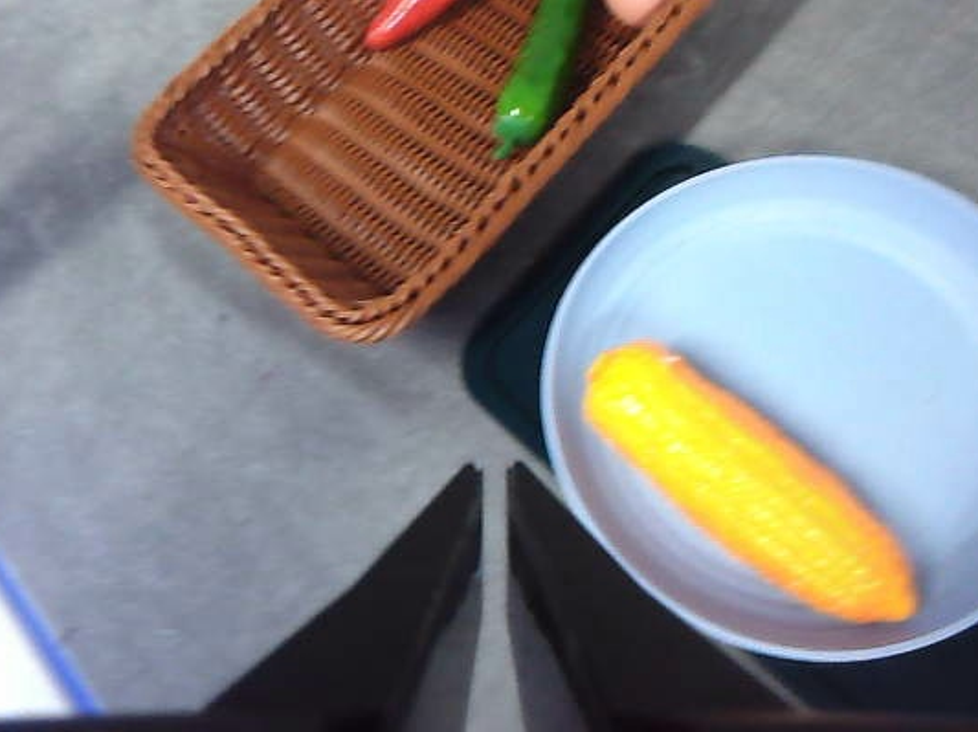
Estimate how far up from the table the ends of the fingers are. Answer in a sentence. I'd estimate 23.1 cm.
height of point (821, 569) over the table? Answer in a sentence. It's 3.8 cm up.
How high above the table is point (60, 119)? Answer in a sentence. Its height is 0.0 cm.
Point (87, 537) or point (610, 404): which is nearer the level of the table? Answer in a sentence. It's point (87, 537).
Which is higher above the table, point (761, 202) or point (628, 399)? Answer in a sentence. It's point (628, 399).
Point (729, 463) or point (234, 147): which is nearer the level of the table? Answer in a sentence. It's point (234, 147).
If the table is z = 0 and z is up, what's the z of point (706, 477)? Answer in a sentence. Its height is 4.4 cm.
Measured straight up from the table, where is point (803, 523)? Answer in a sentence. It's 4.2 cm up.
